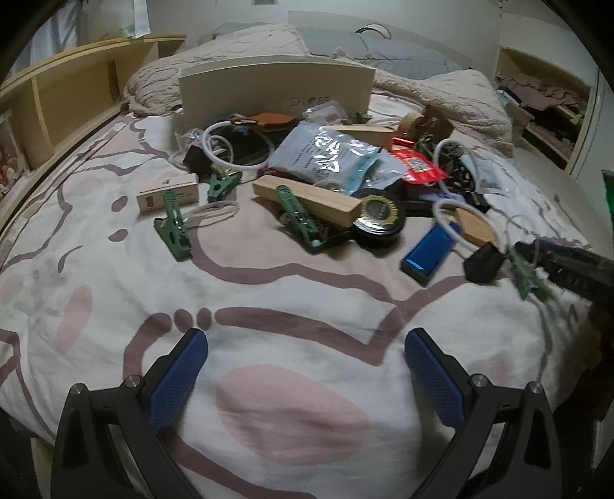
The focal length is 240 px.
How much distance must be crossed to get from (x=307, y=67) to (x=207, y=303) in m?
0.323

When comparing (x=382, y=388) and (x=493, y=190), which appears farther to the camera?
(x=493, y=190)

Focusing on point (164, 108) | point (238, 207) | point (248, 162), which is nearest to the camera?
point (238, 207)

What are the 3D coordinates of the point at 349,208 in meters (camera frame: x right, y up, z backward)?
(0.028, 0.034, -0.141)

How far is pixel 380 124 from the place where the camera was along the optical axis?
0.278 metres

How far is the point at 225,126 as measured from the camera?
226mm

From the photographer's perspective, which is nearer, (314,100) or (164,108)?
(314,100)

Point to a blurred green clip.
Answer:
(528,276)

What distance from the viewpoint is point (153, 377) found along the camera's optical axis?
65 millimetres

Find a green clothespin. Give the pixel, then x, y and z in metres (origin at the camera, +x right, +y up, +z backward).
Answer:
(297, 221), at (-0.004, 0.028, -0.156)

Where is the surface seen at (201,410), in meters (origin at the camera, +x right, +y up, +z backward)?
(-0.044, -0.062, -0.079)

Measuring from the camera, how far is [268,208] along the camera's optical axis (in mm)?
187

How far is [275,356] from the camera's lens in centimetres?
10.3

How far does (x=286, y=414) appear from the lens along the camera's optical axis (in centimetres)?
8.4

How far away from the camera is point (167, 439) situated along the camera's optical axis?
0.066m

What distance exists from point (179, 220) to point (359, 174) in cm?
15.0

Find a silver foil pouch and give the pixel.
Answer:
[330,157]

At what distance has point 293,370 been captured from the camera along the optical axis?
99mm

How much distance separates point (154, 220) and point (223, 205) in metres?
0.061
